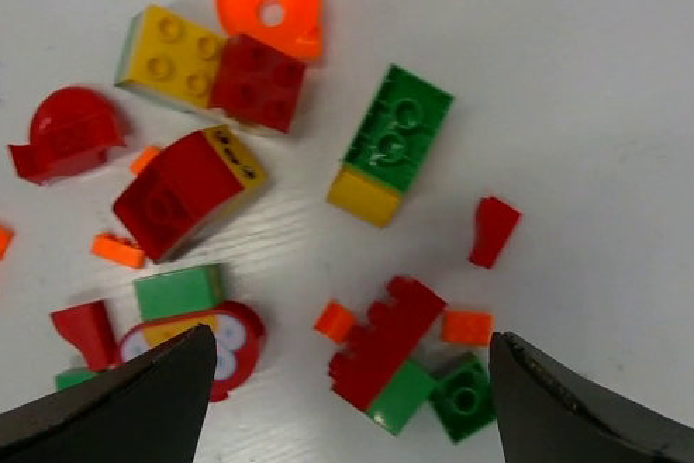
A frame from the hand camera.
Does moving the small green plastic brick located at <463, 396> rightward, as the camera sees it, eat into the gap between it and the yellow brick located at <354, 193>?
no
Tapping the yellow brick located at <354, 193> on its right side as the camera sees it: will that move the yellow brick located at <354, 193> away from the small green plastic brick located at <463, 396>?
yes
